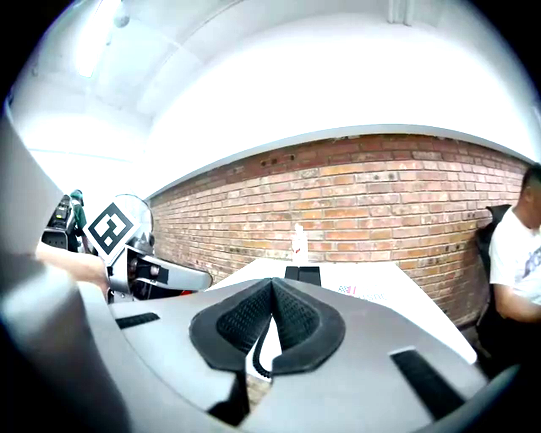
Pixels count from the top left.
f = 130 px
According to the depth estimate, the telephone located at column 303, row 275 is 39.0 cm from the camera.
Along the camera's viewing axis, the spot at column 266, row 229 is 81.6 cm out.
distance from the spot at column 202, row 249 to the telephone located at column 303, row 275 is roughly 104.4 cm
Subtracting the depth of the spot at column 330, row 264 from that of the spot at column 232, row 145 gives 10.8 cm.
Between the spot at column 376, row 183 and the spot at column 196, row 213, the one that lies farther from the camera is the spot at column 196, row 213.
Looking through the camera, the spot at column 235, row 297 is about 7.3 cm away.
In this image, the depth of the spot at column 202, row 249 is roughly 110.4 cm.
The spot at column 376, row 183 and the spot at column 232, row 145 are 86.8 cm apart.
